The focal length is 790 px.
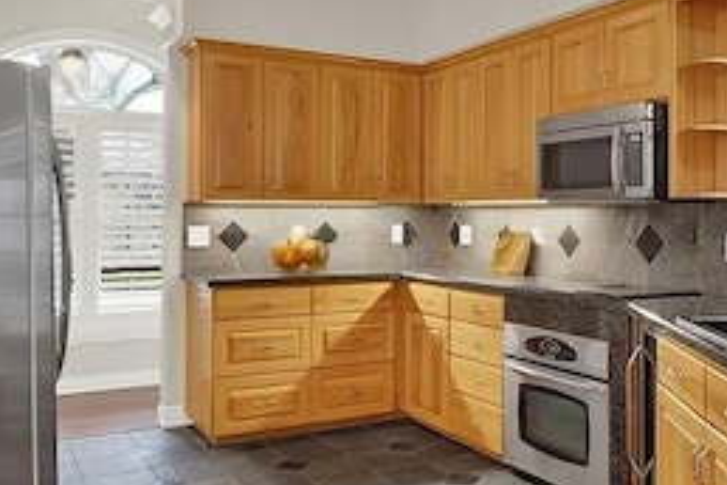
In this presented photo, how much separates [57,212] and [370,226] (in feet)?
8.64

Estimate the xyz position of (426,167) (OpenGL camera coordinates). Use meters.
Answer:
(0.45, 0.50, -5.19)

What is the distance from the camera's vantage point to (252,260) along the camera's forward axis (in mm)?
5075

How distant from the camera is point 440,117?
5025 millimetres

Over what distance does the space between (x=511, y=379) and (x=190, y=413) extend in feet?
6.81

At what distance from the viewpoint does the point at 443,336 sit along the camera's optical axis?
171 inches

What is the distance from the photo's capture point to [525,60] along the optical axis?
13.7ft

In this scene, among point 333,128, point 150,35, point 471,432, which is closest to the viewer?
point 471,432

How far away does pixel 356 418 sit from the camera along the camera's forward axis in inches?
187

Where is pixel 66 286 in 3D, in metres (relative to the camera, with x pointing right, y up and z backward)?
(-1.06, -0.15, -3.07)

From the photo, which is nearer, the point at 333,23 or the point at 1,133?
the point at 1,133

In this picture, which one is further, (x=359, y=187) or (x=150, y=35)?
(x=150, y=35)

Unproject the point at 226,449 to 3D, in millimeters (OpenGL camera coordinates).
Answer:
(-692, -1094, -4438)

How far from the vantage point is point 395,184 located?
5150 mm

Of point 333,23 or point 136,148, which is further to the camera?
point 136,148

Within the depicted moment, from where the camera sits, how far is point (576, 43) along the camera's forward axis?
149 inches

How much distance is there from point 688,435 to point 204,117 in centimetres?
328

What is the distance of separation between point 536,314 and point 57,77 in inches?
170

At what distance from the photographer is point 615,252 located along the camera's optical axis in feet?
13.1

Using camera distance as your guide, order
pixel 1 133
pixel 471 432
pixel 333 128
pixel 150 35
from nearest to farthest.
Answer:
pixel 1 133 < pixel 471 432 < pixel 333 128 < pixel 150 35

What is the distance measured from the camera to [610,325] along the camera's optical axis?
319 centimetres

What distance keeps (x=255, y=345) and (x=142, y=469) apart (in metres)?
0.81

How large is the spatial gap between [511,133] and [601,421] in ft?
5.68
